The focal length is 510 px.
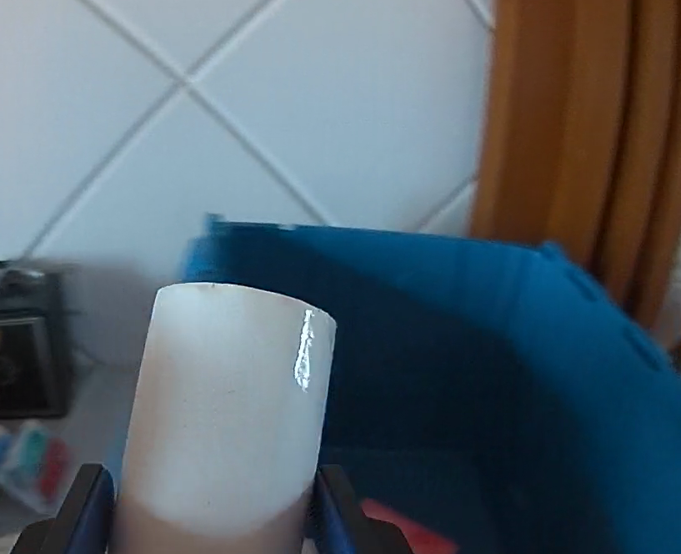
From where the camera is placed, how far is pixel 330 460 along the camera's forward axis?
0.633 metres

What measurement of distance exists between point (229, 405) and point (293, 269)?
47.1 centimetres

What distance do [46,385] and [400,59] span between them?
68.6 centimetres

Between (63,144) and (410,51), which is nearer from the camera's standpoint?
(63,144)

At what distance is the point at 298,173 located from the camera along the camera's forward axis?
2.439 feet

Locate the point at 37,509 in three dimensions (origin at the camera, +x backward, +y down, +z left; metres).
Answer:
(-0.462, 0.261, 0.334)

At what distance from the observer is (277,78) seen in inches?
26.60

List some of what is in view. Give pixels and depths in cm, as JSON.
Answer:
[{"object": "plain white cylinder", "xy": [214, 491], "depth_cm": 9.1}, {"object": "blue bin", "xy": [556, 374], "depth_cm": 51.8}]

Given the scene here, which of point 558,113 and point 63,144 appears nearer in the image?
point 63,144

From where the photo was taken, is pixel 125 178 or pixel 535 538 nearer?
pixel 535 538

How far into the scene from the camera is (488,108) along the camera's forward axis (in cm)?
72.6

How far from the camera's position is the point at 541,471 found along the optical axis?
0.503 meters

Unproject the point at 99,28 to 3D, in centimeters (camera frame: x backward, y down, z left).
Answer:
(-56.5, -33.7, 29.0)

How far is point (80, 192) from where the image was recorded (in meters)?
0.641

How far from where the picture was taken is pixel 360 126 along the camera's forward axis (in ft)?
2.441

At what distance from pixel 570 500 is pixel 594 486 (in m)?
0.040

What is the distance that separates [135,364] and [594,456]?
667 millimetres

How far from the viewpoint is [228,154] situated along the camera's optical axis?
2.287ft
